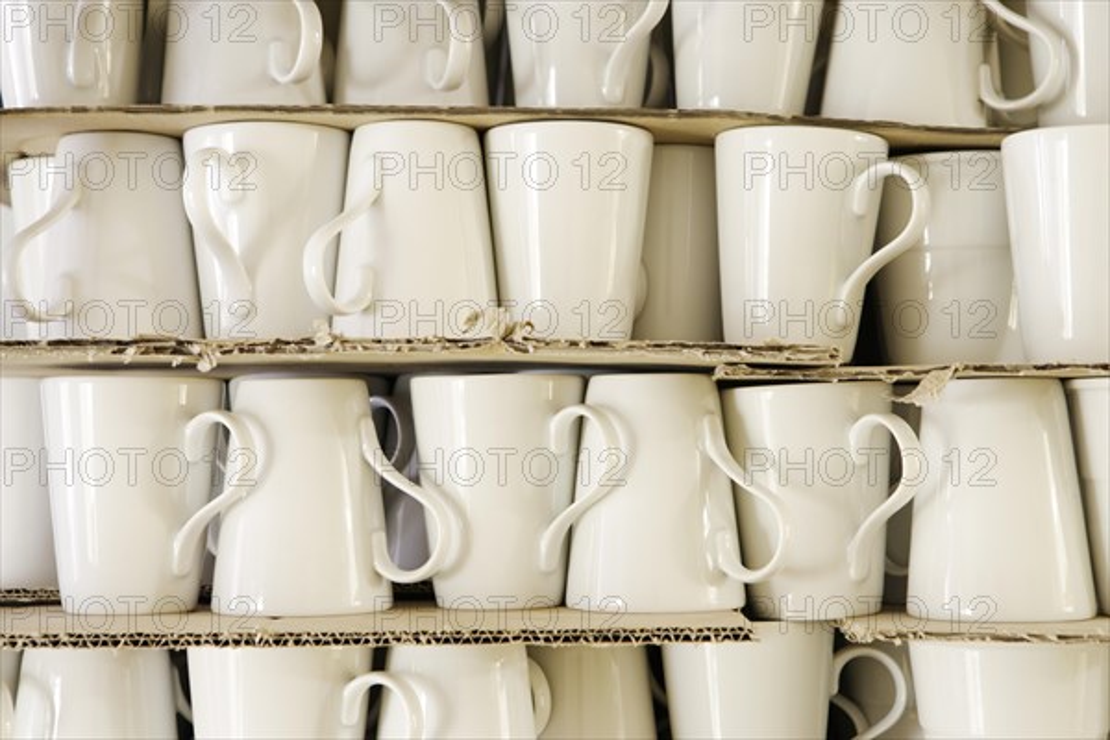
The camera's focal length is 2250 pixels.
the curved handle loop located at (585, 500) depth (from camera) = 105.4 centimetres.
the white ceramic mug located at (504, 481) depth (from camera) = 105.4 centimetres.
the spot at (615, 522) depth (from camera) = 105.9 centimetres.
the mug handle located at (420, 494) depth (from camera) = 105.1 centimetres.
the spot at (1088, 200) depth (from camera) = 104.5 centimetres.
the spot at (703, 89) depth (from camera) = 110.7 centimetres.
